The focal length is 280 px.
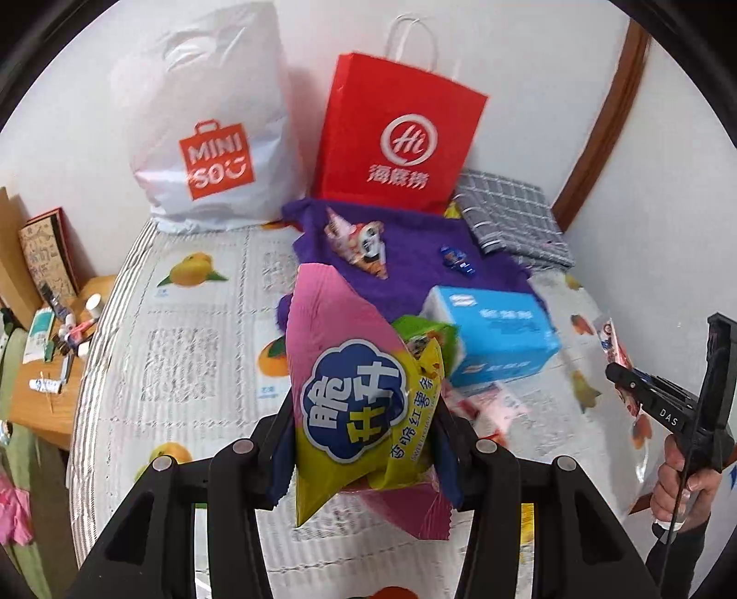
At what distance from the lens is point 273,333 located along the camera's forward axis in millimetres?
269

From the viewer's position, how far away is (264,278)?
0.314 metres

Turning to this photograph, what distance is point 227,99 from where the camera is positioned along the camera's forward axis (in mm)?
215

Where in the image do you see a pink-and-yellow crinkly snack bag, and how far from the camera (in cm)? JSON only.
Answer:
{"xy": [355, 396], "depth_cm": 8.3}

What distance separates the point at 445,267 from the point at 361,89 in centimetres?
28.5

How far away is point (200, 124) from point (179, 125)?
1.09 inches

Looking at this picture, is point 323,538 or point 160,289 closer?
point 323,538

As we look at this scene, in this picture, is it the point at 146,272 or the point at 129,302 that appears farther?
the point at 146,272

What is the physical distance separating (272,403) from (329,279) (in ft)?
0.521

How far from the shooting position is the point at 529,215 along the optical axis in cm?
55.3

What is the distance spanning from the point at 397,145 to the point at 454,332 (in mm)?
292

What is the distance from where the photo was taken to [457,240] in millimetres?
469

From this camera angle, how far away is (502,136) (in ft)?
1.548

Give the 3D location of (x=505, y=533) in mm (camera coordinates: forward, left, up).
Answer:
(42, -30, -45)

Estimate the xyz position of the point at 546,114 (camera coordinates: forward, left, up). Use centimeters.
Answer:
(42.3, -42.4, 47.6)

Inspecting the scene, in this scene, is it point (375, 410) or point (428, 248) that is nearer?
point (375, 410)

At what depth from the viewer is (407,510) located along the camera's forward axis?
98 millimetres

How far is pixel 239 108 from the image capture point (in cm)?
23.0
